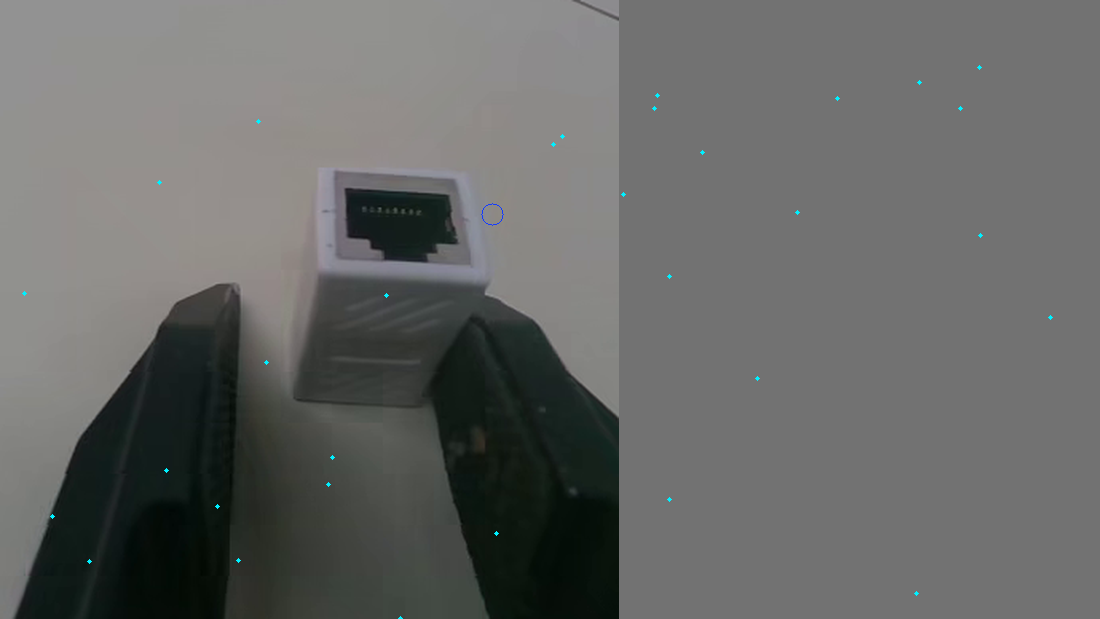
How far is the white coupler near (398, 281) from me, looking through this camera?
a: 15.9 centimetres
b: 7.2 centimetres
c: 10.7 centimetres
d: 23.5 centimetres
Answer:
b
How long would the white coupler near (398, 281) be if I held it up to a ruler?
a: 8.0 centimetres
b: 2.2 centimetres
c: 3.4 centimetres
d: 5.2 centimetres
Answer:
c
